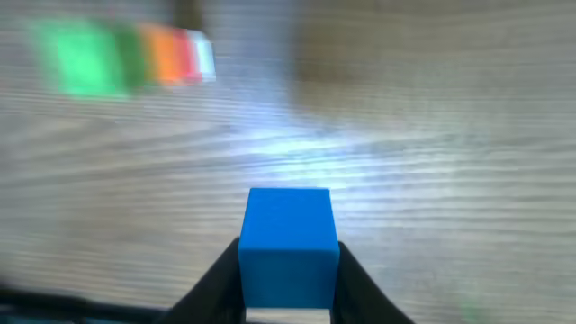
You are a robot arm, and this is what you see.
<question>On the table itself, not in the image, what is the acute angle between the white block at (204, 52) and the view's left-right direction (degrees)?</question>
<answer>~78 deg</answer>
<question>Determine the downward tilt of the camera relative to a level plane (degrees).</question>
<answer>~65 deg</answer>
